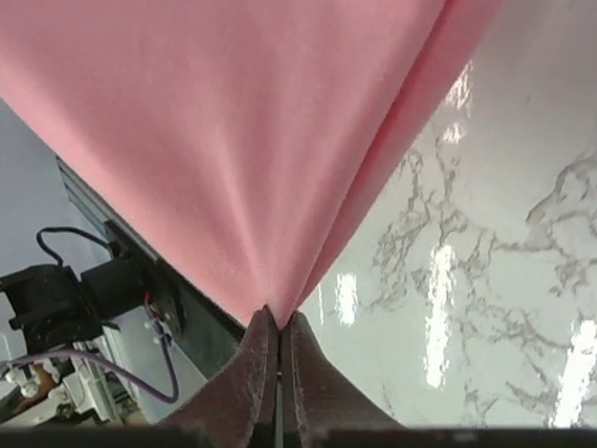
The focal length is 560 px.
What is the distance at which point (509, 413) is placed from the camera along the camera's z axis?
0.23 m

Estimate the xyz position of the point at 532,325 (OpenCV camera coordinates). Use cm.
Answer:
(8.6, 3.7, 20.3)

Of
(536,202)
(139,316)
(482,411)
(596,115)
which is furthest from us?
(139,316)

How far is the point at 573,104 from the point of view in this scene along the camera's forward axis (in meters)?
0.16

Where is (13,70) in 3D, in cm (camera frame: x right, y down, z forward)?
(-11.1, -6.0, 21.4)

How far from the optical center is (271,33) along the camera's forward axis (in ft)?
0.57

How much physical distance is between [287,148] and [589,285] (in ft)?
0.35

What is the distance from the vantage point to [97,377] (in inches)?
58.62

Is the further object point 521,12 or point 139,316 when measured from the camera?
point 139,316

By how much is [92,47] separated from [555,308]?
0.623 feet

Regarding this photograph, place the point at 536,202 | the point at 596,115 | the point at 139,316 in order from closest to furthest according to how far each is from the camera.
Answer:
the point at 596,115, the point at 536,202, the point at 139,316

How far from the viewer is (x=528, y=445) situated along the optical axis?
0.107 ft

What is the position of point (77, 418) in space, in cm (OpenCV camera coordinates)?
(-62.3, 54.9, 152.0)

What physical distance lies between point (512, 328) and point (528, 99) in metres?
0.09

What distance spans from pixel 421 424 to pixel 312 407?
0.754 feet

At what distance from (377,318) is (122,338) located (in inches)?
29.38

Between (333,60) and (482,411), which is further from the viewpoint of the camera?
(482,411)

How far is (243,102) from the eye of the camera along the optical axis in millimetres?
170

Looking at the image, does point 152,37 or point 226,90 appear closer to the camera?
point 226,90

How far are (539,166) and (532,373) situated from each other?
84 mm

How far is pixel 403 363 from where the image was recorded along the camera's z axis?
0.925ft

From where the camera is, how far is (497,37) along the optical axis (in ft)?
0.57

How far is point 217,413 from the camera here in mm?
80
